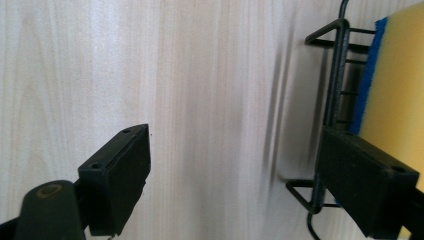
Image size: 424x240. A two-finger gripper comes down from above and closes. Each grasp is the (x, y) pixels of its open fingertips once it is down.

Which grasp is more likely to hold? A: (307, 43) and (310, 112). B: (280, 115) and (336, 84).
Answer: B

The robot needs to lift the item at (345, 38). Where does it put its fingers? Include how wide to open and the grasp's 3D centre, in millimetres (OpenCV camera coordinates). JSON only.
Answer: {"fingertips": [[292, 67], [328, 78]], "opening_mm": 27, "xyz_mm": [66, -31, 145]}

